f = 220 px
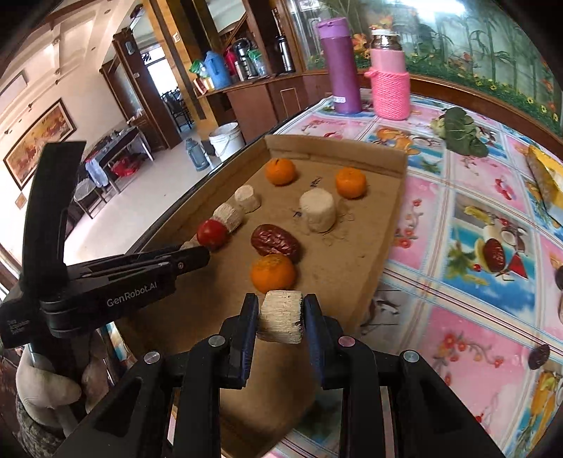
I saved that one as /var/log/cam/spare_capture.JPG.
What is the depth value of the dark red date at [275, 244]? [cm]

Around 17.4cm.

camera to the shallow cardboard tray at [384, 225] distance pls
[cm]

Maybe 18.3cm.

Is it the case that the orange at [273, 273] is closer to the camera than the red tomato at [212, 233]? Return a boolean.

true

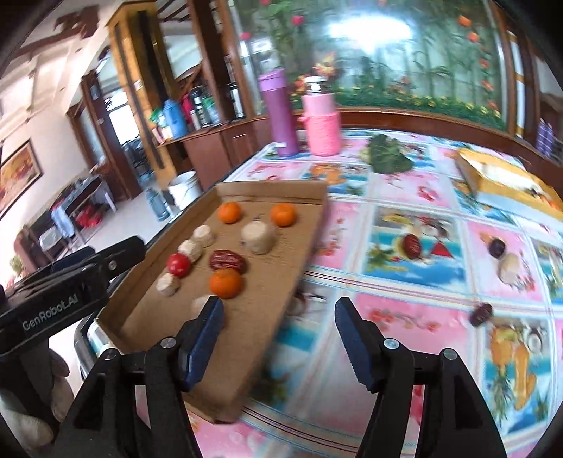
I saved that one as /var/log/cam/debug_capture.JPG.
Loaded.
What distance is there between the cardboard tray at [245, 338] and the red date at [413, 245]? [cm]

My estimate is 19.4cm.

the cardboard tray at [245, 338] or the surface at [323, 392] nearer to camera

The nearer one is the surface at [323, 392].

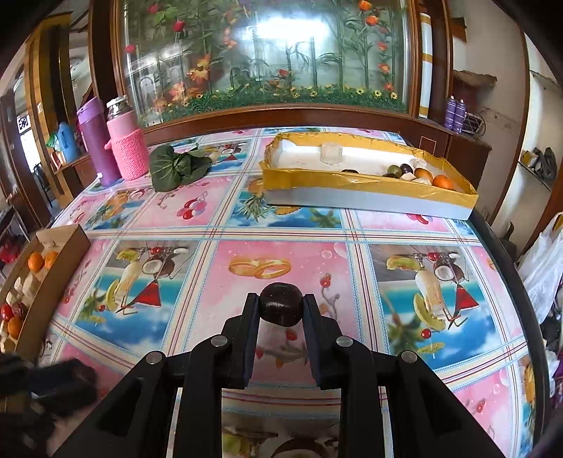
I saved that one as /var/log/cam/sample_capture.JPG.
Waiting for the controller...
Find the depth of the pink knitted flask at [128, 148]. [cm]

Around 32.8cm.

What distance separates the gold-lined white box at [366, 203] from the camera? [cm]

22.9cm from the camera.

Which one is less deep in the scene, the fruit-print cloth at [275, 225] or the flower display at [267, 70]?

The fruit-print cloth, it seems.

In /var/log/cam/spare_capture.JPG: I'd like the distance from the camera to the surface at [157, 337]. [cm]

Its depth is about 16.8cm.

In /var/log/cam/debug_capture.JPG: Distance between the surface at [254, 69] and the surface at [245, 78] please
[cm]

That's roughly 9.0cm.

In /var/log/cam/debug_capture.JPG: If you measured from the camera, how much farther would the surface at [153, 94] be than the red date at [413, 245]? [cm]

Just about 122.1cm.

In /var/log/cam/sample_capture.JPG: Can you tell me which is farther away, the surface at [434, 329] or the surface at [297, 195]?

The surface at [297, 195], by depth.

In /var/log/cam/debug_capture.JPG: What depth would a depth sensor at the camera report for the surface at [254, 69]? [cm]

Its depth is about 112.8cm.

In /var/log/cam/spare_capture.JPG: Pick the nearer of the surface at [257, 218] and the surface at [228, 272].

The surface at [228, 272] is closer.

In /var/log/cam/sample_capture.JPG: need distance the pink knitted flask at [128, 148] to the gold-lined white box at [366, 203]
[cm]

That's roughly 43.8cm.

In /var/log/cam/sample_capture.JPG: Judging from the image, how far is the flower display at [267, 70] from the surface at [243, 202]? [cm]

The distance is about 112.4cm.

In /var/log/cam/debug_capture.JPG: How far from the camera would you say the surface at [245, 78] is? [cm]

115.6cm, roughly.

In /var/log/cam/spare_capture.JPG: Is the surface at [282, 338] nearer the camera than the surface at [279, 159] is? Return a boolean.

true

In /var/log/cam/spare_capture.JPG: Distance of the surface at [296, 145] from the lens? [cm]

Somewhere near 27.7cm.

